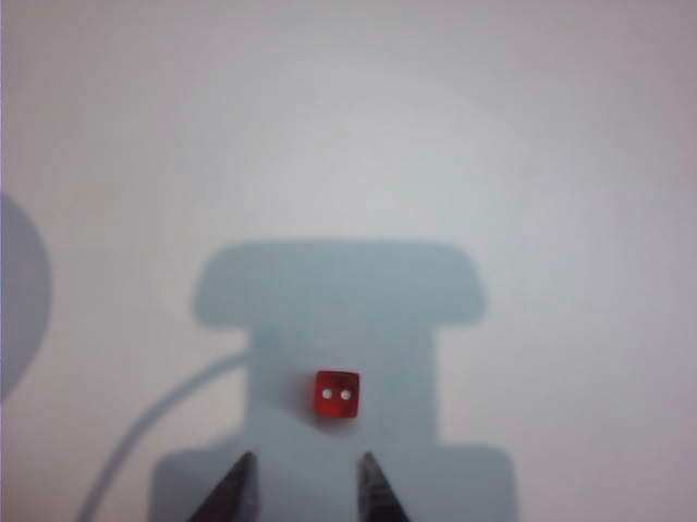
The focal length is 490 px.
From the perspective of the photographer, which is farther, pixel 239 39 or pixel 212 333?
pixel 239 39

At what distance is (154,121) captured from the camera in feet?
0.524

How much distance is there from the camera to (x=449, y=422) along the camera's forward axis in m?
0.144

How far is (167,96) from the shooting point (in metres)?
0.162

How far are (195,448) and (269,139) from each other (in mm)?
96

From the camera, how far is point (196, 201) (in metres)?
0.155

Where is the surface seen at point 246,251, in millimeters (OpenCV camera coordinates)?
(-33, -2, 152)

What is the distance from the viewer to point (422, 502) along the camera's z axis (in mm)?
139

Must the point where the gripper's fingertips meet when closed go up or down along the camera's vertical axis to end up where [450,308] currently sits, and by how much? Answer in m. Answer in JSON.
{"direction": "up", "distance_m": 0.022}

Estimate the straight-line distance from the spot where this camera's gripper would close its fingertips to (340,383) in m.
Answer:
0.040

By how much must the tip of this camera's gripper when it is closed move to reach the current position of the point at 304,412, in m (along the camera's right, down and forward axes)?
(-0.006, 0.007, 0.047)

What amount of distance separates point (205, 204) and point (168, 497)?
3.32 inches

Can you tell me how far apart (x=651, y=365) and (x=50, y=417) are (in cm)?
17.5

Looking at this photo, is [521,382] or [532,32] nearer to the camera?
[521,382]

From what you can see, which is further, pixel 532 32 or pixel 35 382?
pixel 532 32

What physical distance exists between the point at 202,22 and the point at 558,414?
0.170 m

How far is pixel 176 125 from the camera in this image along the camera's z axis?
0.160 m

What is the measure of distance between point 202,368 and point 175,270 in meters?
0.030

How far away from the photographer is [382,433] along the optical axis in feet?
0.466

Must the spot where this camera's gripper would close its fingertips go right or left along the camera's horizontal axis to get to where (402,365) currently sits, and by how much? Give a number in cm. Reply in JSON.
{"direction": "right", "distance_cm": 2.3}

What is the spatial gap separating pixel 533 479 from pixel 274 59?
6.03 inches

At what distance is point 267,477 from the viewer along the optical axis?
138 mm

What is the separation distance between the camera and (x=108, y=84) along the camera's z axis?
0.162 metres

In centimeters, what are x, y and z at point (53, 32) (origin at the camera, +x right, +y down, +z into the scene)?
(-10.0, -7.6, 16.5)

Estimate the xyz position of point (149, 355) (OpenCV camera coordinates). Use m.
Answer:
(-0.059, 0.028, 0.144)
